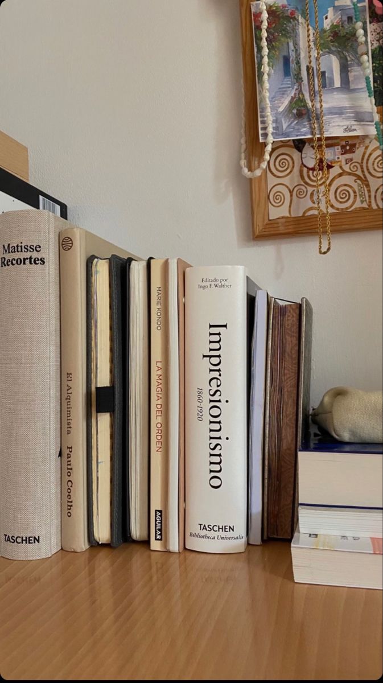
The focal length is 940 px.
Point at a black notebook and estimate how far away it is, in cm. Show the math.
Location: (107, 399)
Edges: (107, 259), (107, 542)
Span in pixels = 542 - 259 = 283 px
True span ≈ 20.1 cm
Depth = focal length * true span / span in pixels = 940 * 20.1 / 283 = 66.8 cm
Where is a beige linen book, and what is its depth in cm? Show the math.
Location: (76, 379)
Edges: (71, 549), (79, 229)
Span in pixels = sqrt((79 - 71)^2 + (549 - 229)^2) = 320 px
True span ≈ 22.4 cm
Depth = focal length * true span / span in pixels = 940 * 22.4 / 320 = 65.8 cm
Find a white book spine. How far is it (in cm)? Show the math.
Location: (215, 407)
Edges: (215, 267), (215, 550)
Span in pixels = 550 - 267 = 283 px
True span ≈ 19.5 cm
Depth = focal length * true span / span in pixels = 940 * 19.5 / 283 = 64.8 cm
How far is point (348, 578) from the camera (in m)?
0.587
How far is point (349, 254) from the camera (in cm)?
73.9
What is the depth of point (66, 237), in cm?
65.8
